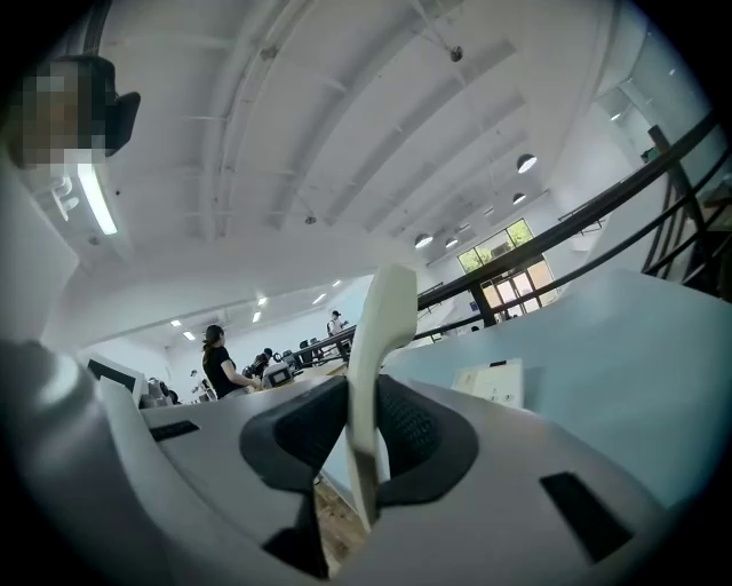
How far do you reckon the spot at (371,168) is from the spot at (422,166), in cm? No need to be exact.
approximately 144 centimetres
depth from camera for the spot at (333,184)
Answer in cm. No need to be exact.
approximately 340 centimetres
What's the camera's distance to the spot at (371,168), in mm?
approximately 3296 millimetres
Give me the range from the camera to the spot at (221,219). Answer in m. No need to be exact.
approximately 2.37 metres
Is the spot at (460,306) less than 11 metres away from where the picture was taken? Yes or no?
yes
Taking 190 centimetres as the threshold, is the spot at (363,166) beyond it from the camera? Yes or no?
yes
